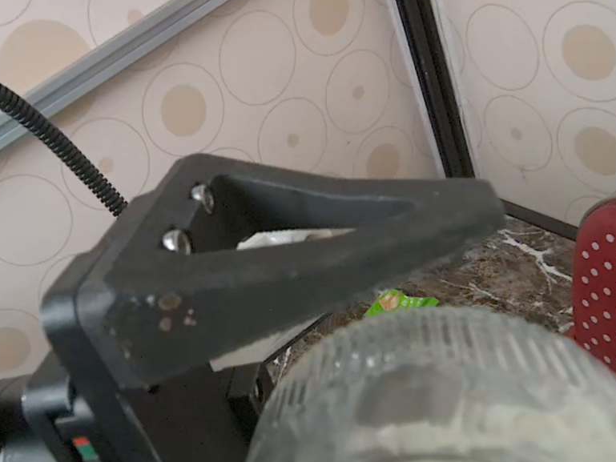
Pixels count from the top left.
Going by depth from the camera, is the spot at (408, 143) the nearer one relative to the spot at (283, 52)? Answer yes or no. no
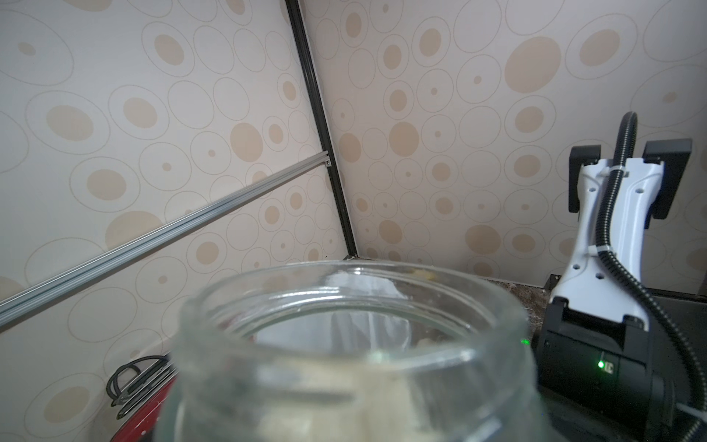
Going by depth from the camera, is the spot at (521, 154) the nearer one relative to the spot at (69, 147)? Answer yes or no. no
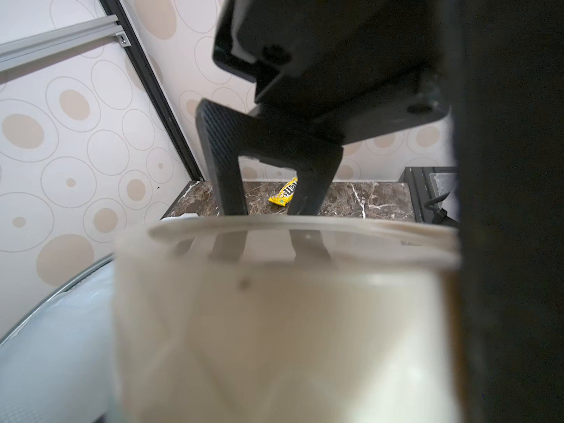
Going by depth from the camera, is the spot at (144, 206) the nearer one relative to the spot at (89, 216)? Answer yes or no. no
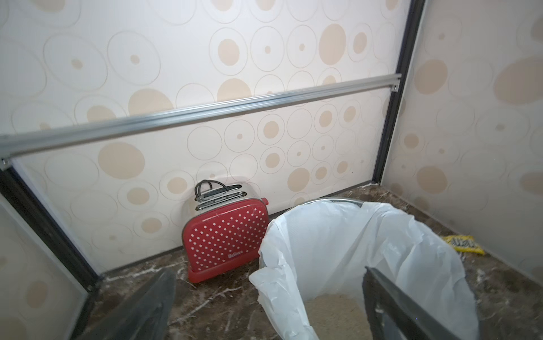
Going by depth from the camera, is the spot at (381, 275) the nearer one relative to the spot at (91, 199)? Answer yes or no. yes
